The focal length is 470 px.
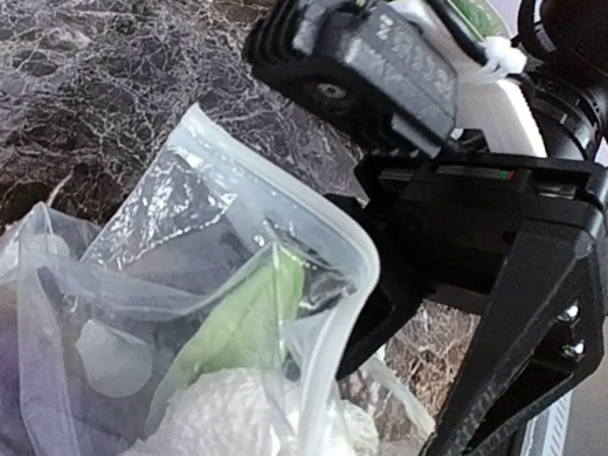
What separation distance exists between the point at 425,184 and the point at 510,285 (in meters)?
0.05

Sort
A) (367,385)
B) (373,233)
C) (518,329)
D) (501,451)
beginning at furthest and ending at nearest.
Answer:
(501,451), (367,385), (373,233), (518,329)

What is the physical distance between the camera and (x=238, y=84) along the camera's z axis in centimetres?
24.4

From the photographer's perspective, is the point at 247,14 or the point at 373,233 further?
the point at 247,14

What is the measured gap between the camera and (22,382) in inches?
4.78

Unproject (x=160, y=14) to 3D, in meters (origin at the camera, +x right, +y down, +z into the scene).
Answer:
(-0.076, -0.115, 0.226)

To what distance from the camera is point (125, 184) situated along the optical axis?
0.17 metres

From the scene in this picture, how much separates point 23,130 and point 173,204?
0.07 meters

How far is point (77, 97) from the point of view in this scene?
0.568ft

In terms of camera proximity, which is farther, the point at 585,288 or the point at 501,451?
the point at 501,451

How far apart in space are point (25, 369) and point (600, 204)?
0.18m

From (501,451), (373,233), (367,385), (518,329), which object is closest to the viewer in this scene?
(518,329)

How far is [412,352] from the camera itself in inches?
9.79

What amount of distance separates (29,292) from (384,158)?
136mm

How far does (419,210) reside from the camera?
0.15 meters

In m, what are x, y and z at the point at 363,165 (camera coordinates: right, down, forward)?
(0.024, -0.025, 0.184)

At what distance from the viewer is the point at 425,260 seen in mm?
176

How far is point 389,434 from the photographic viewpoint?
0.21m

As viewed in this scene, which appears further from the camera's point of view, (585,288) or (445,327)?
(445,327)

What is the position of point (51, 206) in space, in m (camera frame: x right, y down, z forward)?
(-0.089, -0.008, 0.149)

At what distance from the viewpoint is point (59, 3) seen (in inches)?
7.21

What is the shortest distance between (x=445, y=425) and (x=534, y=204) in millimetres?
64

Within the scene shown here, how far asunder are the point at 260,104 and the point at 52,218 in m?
0.14
